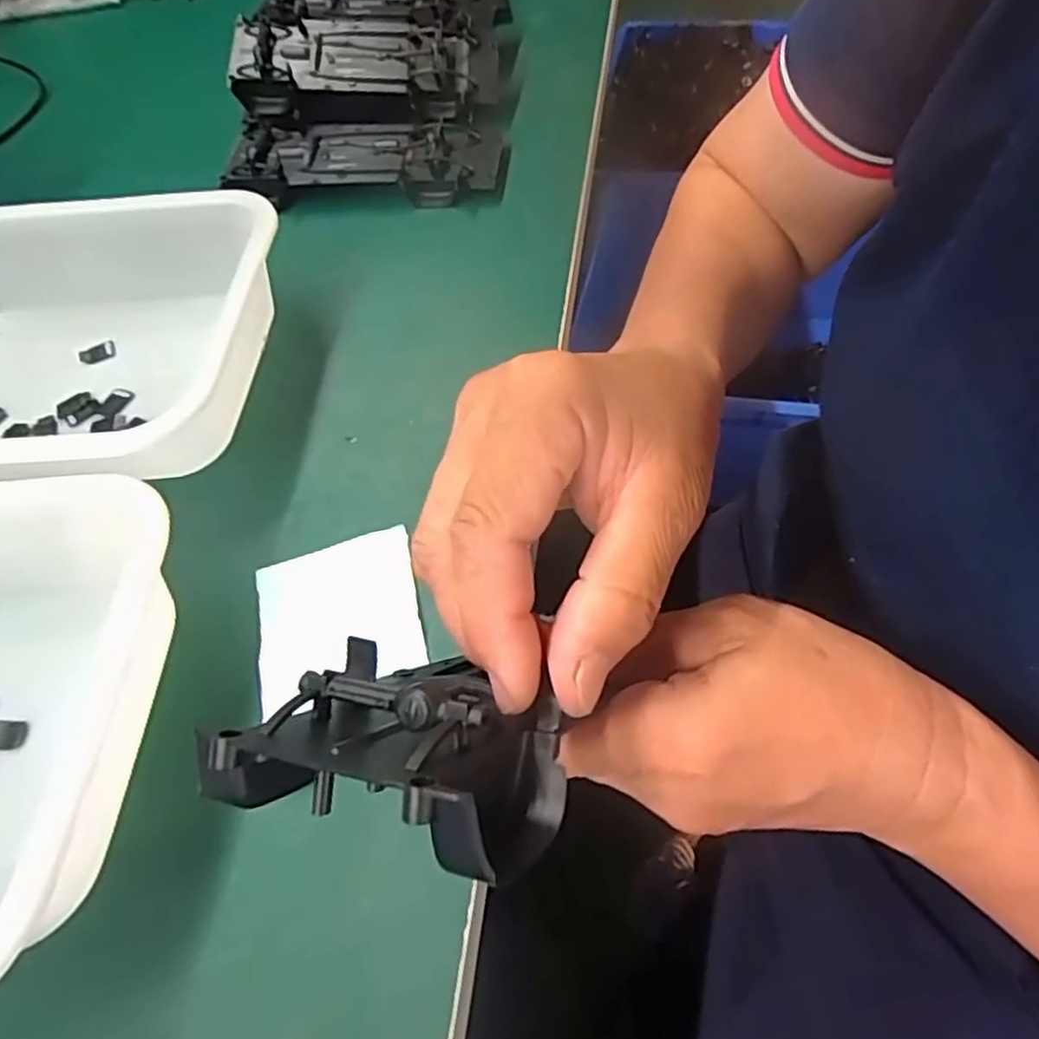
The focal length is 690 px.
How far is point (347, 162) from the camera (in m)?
0.488
